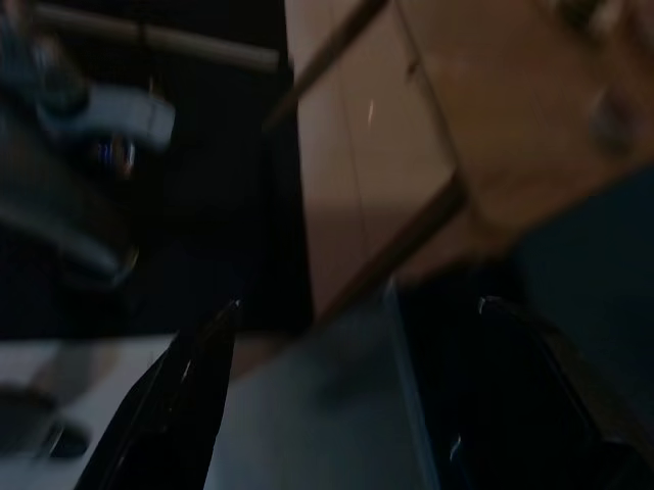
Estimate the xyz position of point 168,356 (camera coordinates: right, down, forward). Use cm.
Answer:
(-3.1, 2.4, 8.2)

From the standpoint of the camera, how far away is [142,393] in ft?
0.239

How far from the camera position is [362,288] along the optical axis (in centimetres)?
72.2

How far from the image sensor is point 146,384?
75 millimetres

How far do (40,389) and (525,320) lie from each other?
99.8 centimetres

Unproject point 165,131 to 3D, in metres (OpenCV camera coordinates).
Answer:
(-0.215, -0.143, 0.548)

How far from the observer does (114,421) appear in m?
0.068

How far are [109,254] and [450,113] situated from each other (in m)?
0.554

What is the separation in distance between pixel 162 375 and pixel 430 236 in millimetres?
573

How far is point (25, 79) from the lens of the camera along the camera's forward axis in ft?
1.401

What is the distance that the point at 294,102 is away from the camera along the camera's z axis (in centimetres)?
106.2

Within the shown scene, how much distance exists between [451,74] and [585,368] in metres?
0.486

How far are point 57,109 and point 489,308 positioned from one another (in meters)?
0.545

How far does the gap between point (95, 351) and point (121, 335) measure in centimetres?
6.4

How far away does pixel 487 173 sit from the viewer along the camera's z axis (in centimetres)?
44.4

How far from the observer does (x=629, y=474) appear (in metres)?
0.064

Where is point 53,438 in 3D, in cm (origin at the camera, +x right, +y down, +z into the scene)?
(-45.9, 33.7, 69.0)

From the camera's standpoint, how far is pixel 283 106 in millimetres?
1098
